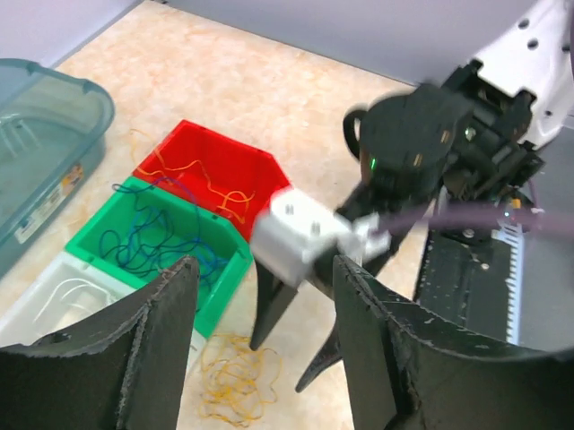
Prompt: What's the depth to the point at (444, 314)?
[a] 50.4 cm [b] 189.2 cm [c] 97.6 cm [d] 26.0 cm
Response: a

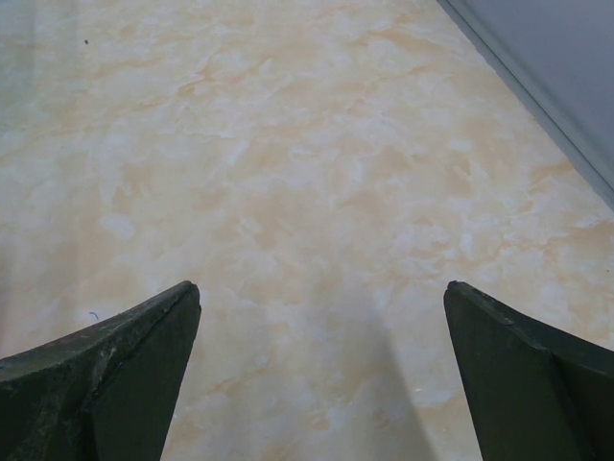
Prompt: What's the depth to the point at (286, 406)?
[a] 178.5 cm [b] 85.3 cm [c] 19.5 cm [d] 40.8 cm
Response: c

